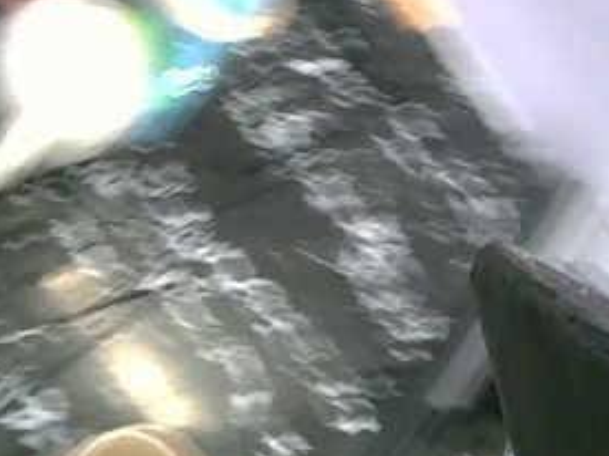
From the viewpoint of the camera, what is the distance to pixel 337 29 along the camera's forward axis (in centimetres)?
79.8

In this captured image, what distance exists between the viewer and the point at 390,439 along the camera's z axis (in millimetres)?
684

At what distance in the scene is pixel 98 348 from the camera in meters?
0.550

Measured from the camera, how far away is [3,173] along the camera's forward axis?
458 millimetres

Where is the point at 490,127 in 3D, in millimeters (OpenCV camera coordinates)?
(191, -106, 905)

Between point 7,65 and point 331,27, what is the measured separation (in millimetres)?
399

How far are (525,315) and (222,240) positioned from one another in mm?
521

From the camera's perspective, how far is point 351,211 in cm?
73.3

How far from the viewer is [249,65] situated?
0.712 metres

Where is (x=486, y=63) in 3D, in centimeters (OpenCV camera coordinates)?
(19.7, -18.2, 94.7)

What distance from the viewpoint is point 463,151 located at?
86.3cm

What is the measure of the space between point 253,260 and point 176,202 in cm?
7.5

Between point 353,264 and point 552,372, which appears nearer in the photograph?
point 552,372

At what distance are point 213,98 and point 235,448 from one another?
263 mm

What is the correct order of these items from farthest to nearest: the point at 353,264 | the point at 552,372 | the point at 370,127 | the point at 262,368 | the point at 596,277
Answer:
1. the point at 596,277
2. the point at 370,127
3. the point at 353,264
4. the point at 262,368
5. the point at 552,372

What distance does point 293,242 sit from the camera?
68.2 centimetres

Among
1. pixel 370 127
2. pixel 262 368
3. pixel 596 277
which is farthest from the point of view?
pixel 596 277

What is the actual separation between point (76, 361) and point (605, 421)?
47.1 centimetres

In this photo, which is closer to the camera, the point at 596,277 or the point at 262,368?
the point at 262,368

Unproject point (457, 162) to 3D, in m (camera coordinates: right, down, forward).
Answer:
(0.147, -0.065, 0.849)

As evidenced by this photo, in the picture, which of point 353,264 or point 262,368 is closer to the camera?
point 262,368

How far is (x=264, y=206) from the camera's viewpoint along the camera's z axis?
2.214ft

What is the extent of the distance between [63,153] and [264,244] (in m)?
0.214
